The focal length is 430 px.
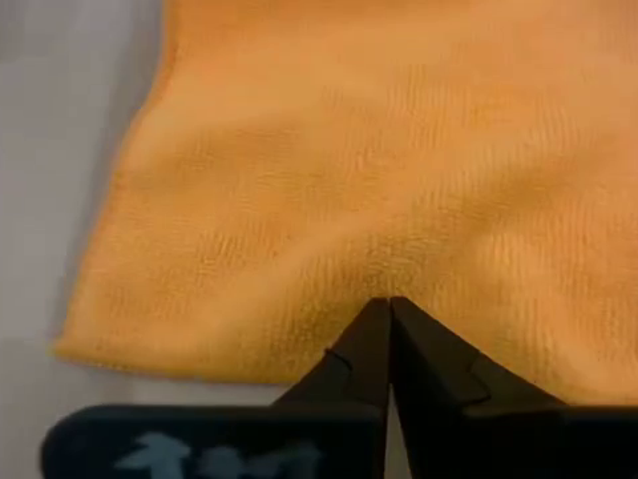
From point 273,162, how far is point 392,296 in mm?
53

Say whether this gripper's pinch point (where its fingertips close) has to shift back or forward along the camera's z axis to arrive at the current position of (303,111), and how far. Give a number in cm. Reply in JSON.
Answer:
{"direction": "forward", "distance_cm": 2.4}

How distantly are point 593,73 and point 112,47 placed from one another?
0.531 feet

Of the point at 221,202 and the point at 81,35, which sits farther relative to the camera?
the point at 81,35

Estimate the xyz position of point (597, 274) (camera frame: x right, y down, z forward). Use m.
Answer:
(0.073, 0.009, 0.107)

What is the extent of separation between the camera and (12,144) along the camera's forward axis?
145 mm

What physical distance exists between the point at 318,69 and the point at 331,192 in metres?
0.045

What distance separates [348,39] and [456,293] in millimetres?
92

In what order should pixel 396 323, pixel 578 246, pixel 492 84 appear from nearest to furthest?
pixel 396 323 < pixel 578 246 < pixel 492 84

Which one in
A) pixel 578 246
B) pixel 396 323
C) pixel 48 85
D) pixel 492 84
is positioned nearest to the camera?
pixel 396 323

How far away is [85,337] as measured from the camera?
0.385 feet

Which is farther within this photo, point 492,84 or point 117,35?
point 117,35

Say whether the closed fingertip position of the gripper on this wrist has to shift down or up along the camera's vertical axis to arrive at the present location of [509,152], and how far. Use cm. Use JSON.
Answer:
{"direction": "up", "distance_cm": 4.3}

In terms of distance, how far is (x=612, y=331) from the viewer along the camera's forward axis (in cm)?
10.2

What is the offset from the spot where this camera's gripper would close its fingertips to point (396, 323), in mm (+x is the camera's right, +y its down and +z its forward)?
(-1, -2, -21)

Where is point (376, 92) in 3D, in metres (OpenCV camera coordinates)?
(0.018, -0.046, 0.133)

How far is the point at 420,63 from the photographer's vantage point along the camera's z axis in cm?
13.7

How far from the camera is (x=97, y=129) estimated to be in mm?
143

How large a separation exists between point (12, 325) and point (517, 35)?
0.576ft

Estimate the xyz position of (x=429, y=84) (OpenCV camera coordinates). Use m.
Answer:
(0.035, -0.049, 0.133)

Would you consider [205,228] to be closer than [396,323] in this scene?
No

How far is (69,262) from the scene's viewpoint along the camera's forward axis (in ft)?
0.417

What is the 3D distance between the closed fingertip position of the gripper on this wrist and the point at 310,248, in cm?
2.7

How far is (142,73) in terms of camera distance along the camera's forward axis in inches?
5.89

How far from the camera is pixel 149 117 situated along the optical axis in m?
0.139

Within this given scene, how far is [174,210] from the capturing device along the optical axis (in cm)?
12.8

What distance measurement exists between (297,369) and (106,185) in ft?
0.267
